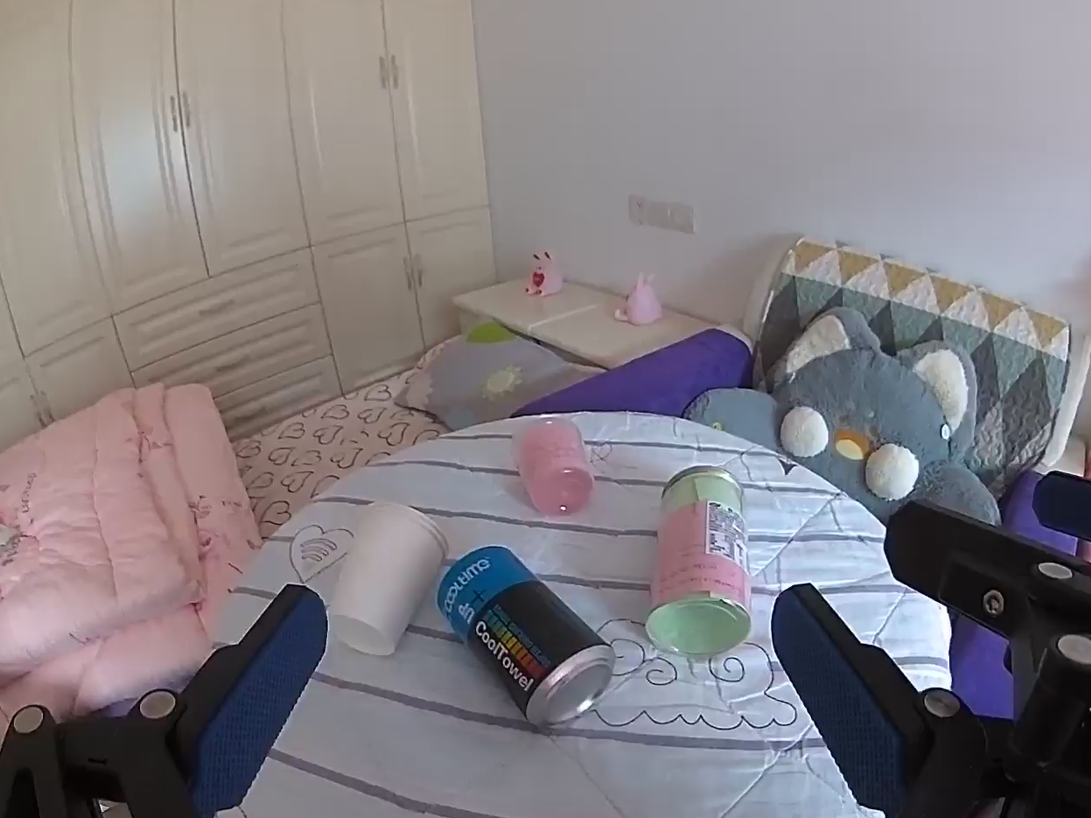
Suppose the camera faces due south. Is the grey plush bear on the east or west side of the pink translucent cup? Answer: West
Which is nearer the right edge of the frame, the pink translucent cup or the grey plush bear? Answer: The grey plush bear
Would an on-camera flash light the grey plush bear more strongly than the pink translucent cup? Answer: No
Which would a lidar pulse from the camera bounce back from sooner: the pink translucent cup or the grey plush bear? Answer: The pink translucent cup
